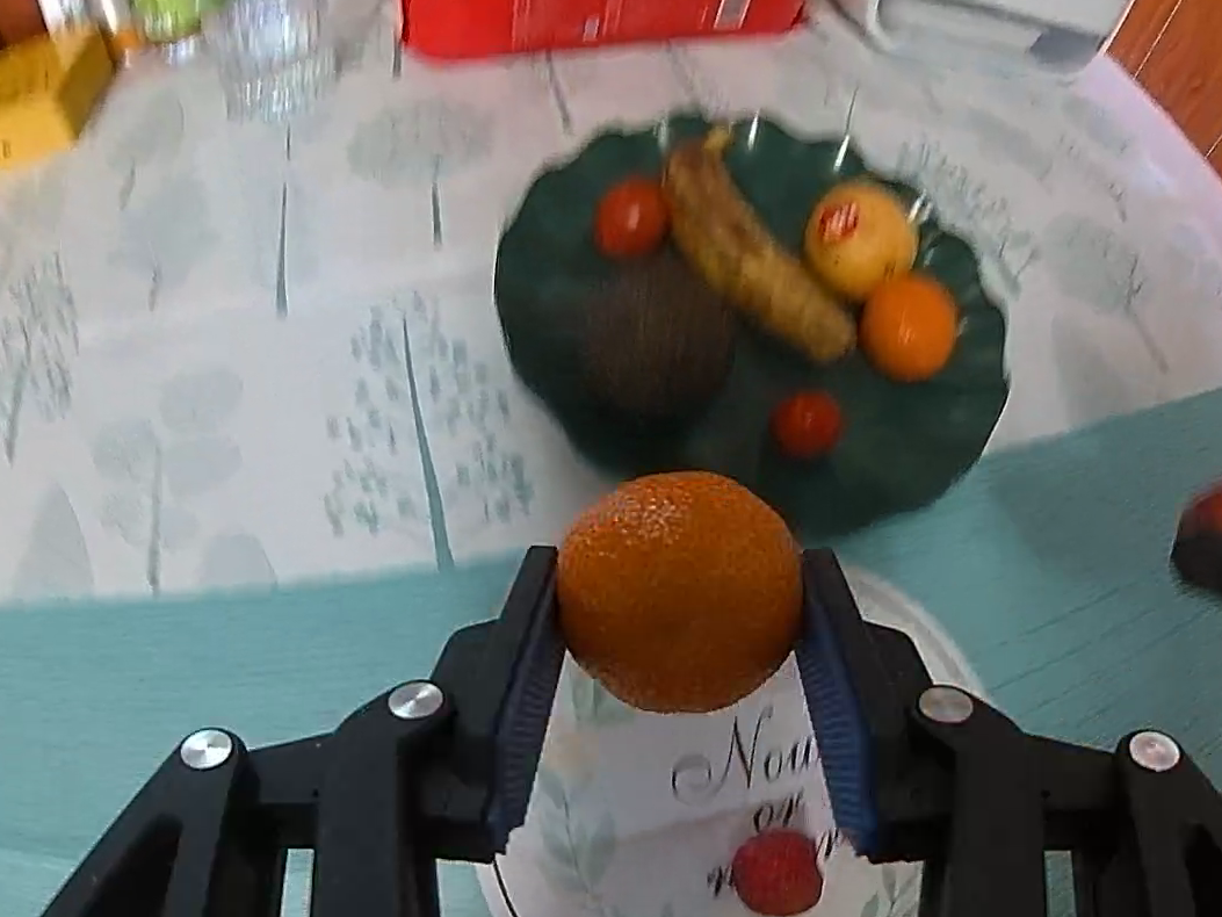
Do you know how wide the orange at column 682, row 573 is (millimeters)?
38 mm
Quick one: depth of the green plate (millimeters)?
304 mm
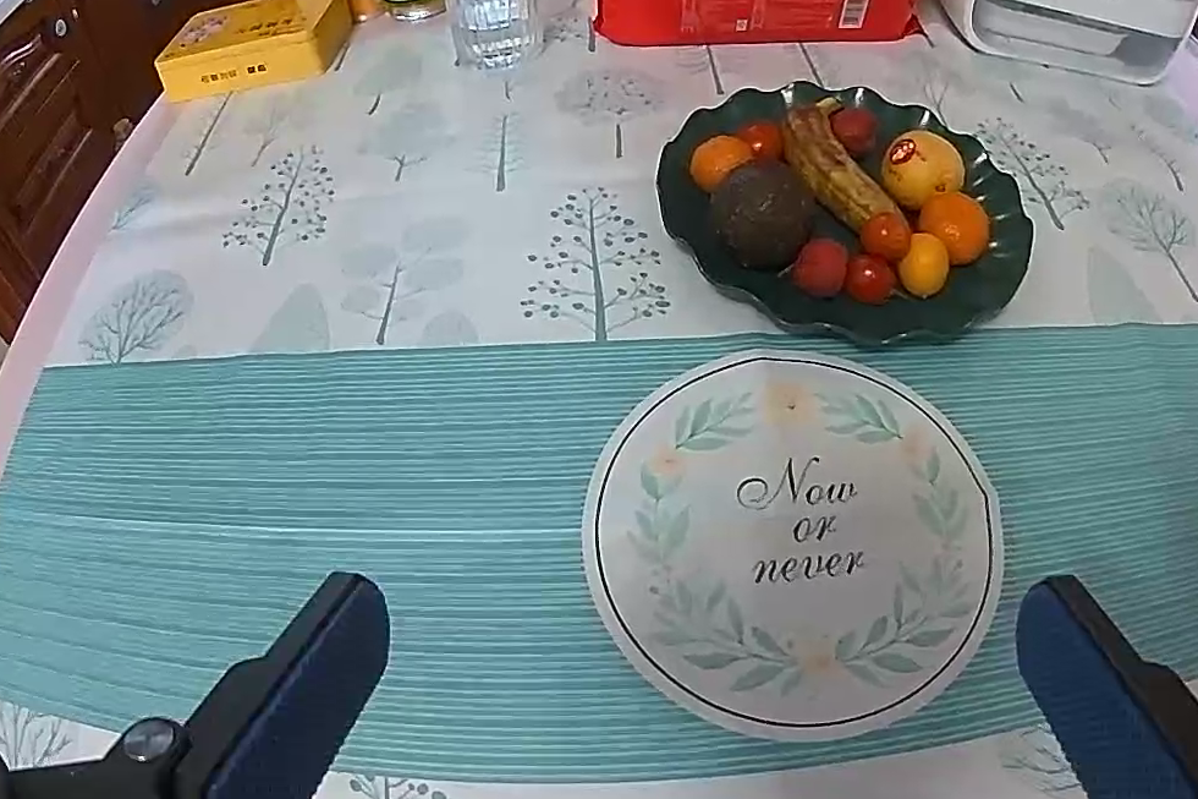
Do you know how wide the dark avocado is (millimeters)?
56 mm
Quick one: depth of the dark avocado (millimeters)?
402 mm
